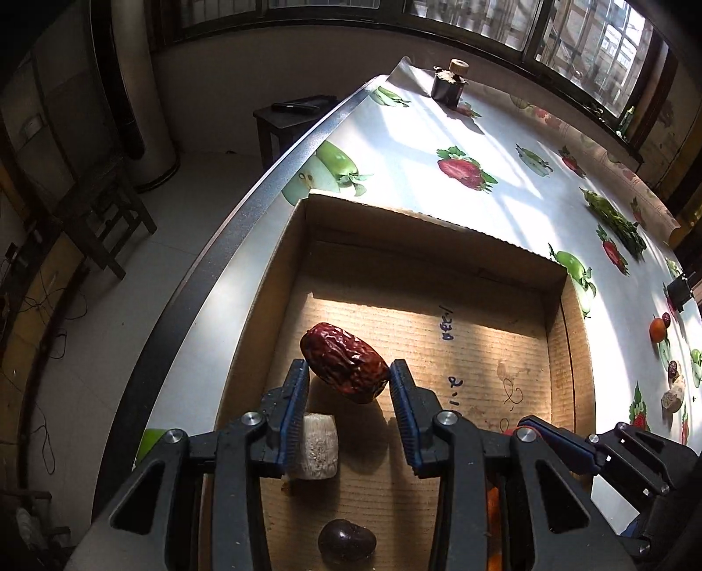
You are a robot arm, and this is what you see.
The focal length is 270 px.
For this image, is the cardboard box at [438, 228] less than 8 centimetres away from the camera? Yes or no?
No.
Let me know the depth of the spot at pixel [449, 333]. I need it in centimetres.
The camera is 15.8 centimetres from the spot at pixel [449, 333].
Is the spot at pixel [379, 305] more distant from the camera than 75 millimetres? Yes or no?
Yes.
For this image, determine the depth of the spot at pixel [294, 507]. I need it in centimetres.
Around 10.3 centimetres.
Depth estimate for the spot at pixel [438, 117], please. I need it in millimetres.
345 millimetres or so.
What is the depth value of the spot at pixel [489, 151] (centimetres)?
That's 30.5 centimetres.
